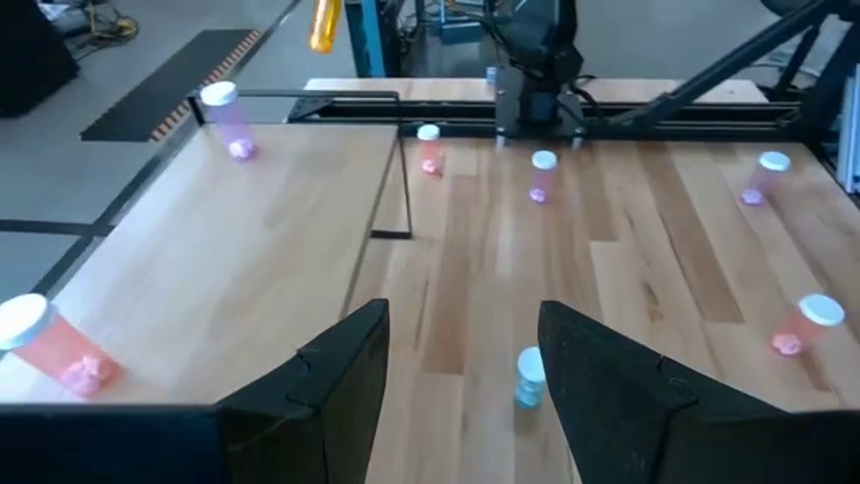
If the orange-pink bottle at (40, 336) were picked up and set down right beside the white-capped pink medicine bottle at (219, 94), would it have moved mostly away from the camera or toward the camera?
Answer: away from the camera
If you cropped inward from the right edge of this photo, which would be cut off first, the orange-pink bottle at (40, 336) or the white-capped pink medicine bottle at (219, 94)?
Answer: the white-capped pink medicine bottle
Suppose someone nudged the white-capped pink medicine bottle at (219, 94) closer to the gripper. In the camera's view, would it shift right or left?
Answer: right
First claim: the white-capped pink medicine bottle at (219, 94) is not nearer the camera than the orange-pink bottle at (40, 336). Second claim: the orange-pink bottle at (40, 336) is not nearer the camera than the white-capped pink medicine bottle at (219, 94). Which is mistaken, the second claim or the first claim?
Answer: the second claim
If the camera had to dodge the orange-pink bottle at (40, 336), which way should it dodge, left or right?
Answer: right
